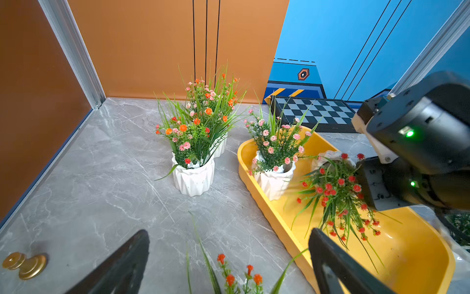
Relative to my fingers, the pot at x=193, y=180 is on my left.
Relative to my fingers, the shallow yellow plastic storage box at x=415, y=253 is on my right.
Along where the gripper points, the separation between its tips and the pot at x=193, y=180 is 7.5 inches.
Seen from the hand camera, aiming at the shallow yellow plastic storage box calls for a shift down.
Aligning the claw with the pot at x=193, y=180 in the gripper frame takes 2.8 inches left and 4.4 inches down.
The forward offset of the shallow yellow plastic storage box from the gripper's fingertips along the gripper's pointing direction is 4.7 inches.
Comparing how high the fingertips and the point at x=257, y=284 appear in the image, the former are higher.
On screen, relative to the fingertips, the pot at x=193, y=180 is higher.
